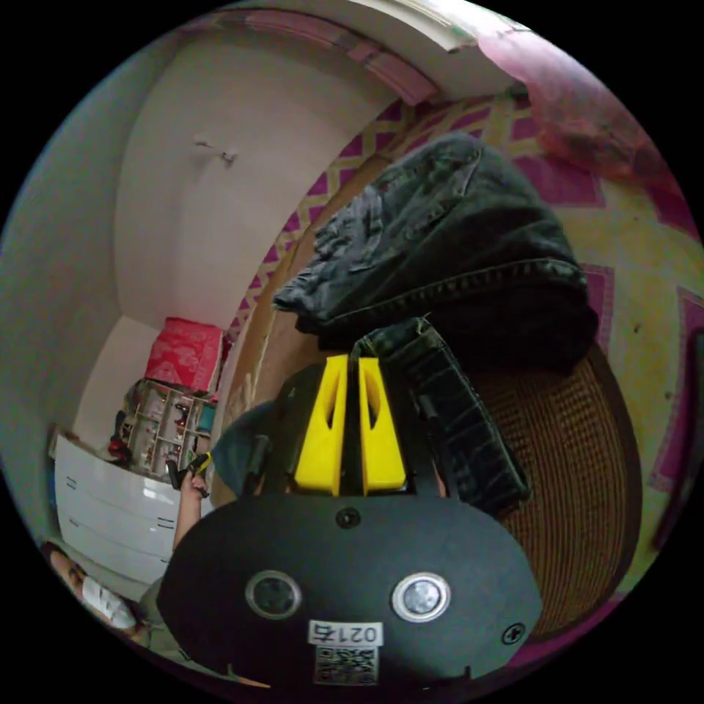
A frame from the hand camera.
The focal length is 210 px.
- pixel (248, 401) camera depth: 105.6 centimetres
